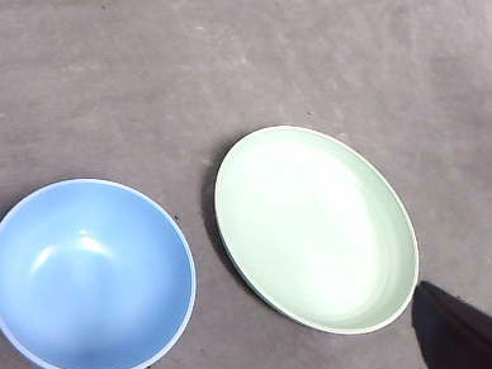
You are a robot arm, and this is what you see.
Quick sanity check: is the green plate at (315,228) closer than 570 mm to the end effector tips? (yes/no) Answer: yes
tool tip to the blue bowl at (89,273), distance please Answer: 12.3 in
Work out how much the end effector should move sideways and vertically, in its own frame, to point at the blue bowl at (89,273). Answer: 3.3 in to the left; 6.0 in down
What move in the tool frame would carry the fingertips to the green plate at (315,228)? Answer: 4.0 in to the right; 6.6 in down; 14.3 in forward
